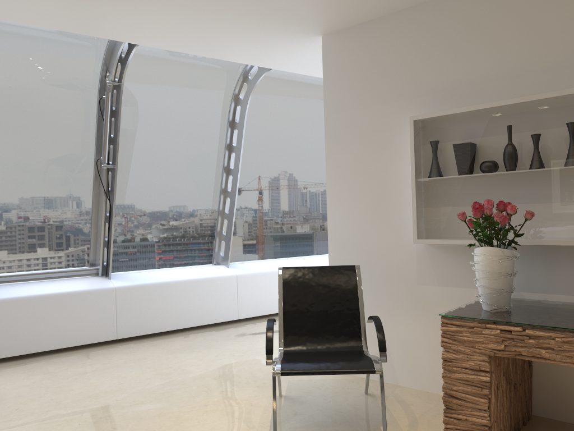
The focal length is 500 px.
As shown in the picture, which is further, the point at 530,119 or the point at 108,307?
the point at 108,307

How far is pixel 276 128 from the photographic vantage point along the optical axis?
679 cm

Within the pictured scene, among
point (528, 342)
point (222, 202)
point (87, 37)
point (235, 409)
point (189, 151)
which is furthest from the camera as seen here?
point (222, 202)

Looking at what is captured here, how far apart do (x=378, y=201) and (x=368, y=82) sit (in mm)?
961

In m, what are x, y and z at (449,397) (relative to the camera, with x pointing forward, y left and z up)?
(2.81, -0.92, -1.03)

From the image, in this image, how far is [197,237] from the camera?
21.4 ft

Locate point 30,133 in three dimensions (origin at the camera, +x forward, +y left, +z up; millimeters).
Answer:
(5097, 2630, 842)

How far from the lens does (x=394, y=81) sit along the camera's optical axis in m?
3.86

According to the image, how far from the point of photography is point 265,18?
3.90 metres

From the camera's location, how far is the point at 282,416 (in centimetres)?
333

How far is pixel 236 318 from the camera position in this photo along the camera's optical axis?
636 cm

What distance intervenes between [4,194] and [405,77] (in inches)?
162

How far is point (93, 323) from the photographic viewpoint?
5345mm

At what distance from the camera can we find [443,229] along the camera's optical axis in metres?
3.44

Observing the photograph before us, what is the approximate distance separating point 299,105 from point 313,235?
2.03 meters

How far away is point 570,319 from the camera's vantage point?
8.51 feet

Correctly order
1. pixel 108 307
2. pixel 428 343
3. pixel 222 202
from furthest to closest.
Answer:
pixel 222 202, pixel 108 307, pixel 428 343

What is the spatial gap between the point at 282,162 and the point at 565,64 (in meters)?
4.30

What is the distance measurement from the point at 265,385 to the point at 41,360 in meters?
2.45

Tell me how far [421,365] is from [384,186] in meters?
1.40

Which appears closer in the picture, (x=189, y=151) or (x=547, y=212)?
(x=547, y=212)

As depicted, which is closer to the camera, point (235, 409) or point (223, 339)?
point (235, 409)

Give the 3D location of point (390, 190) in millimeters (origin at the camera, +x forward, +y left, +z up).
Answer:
(3902, -812, 196)
